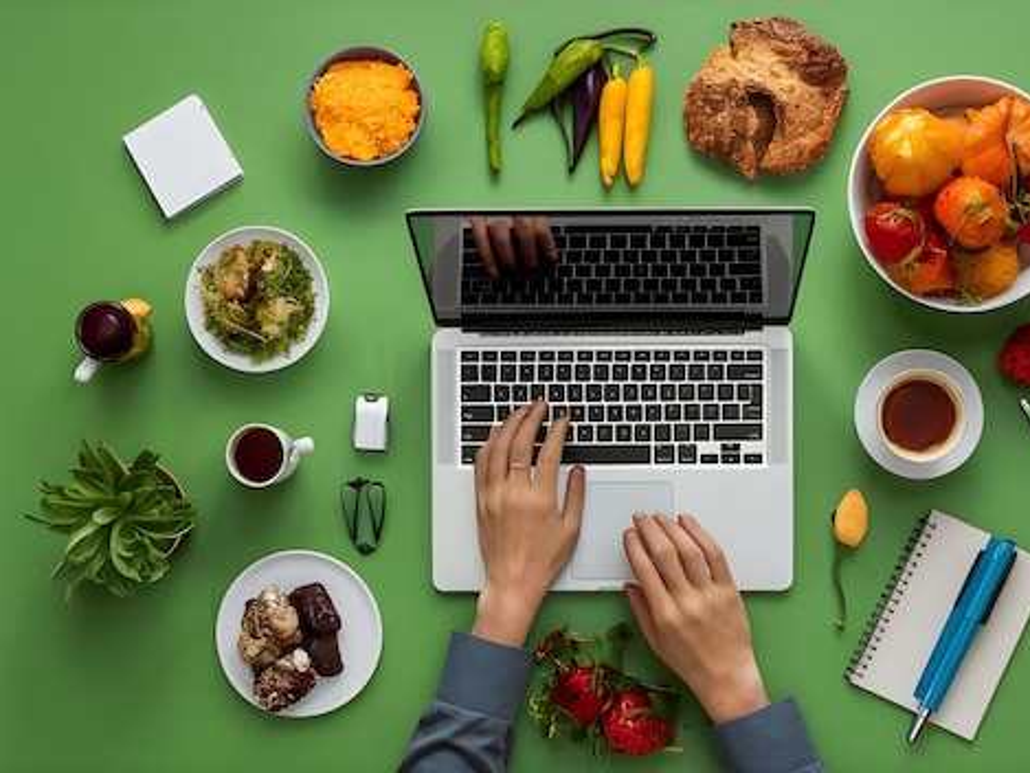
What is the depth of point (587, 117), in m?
1.407
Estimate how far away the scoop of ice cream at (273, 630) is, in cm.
133.9
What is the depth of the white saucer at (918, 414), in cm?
137.0
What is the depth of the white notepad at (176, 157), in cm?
142.7
